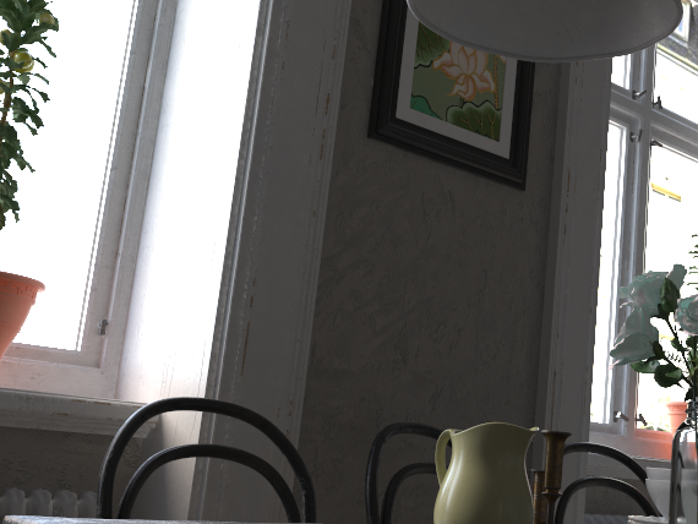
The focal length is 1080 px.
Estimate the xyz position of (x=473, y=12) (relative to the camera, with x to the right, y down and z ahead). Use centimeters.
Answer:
(18, -37, 160)

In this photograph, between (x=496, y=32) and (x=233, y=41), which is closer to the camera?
(x=496, y=32)

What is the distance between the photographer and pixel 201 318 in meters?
2.23

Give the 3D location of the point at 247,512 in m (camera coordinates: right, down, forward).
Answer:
(-0.19, 0.49, 2.18)

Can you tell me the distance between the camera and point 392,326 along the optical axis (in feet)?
8.11

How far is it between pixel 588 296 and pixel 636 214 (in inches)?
36.3

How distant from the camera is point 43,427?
2.17 meters

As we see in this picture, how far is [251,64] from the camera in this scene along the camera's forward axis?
7.48ft

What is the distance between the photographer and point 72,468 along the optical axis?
223cm

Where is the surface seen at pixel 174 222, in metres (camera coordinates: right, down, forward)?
(-0.37, -0.09, 2.40)

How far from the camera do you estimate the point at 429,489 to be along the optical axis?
98.7 inches

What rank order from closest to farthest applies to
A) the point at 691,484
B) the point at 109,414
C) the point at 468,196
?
the point at 691,484 < the point at 109,414 < the point at 468,196

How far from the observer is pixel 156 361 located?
2.34 m

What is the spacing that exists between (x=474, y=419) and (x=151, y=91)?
108 cm

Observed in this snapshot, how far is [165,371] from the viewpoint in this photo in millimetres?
2302

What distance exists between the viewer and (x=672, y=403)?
3.61 metres

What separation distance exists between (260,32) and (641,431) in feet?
6.83

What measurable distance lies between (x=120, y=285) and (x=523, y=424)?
1.03 metres

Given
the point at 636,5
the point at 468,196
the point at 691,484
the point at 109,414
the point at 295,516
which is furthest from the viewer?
the point at 468,196

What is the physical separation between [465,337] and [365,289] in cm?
33

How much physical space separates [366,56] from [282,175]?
1.29 ft

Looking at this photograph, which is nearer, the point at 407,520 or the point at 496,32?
the point at 496,32

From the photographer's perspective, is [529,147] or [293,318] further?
[529,147]
